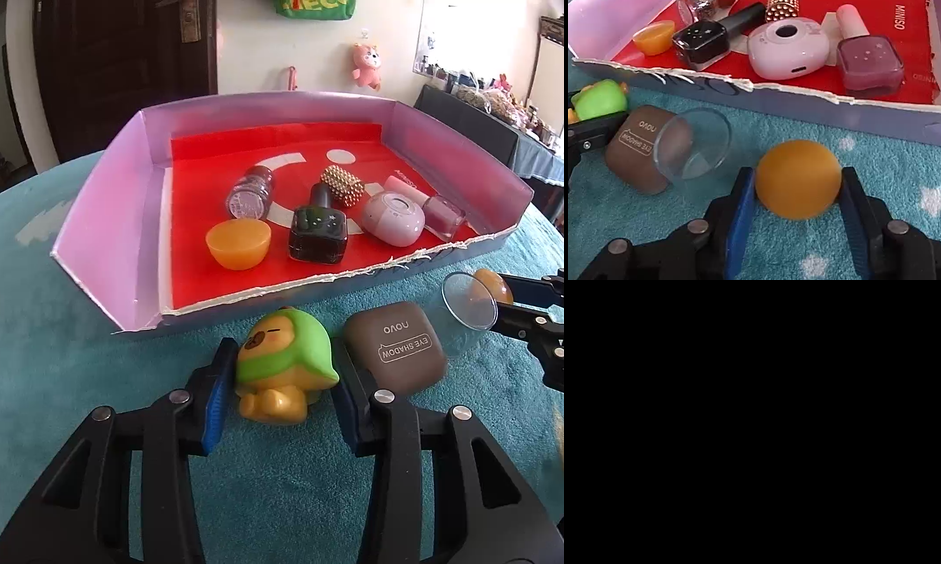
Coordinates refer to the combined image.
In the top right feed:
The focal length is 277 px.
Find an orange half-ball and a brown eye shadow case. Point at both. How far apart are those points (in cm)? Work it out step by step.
Orange half-ball: at (798, 180), depth ≈ 10.8 cm
Brown eye shadow case: at (638, 153), depth ≈ 12.4 cm
Difference across the image ≈ 8.2 cm
Depth difference = 12.4 - 10.8 = 1.6 cm
Straight-line distance = sqrt(difference across the image^2 + depth difference^2) = sqrt(8.2^2 + 1.6^2) = 8.4 cm
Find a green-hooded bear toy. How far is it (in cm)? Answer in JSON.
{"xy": [600, 101], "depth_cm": 13.6}
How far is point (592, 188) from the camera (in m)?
0.130
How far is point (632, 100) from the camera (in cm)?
17.3
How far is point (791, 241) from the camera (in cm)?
10.8
